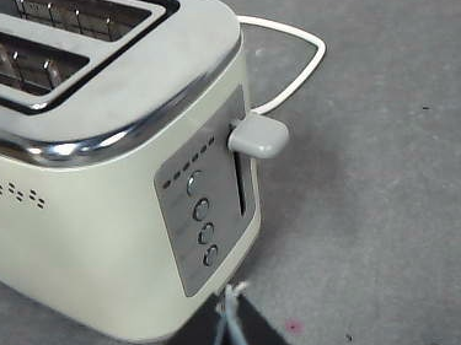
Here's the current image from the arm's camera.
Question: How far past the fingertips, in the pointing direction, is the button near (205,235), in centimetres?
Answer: 17.9

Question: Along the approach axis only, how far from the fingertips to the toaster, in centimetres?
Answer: 13.2

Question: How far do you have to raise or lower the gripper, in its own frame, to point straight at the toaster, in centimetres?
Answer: up 1.8

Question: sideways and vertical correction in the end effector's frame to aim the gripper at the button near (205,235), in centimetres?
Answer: left 1.7, then down 6.6

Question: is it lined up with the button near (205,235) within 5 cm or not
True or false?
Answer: false

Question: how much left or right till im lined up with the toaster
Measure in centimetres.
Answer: left 8.0

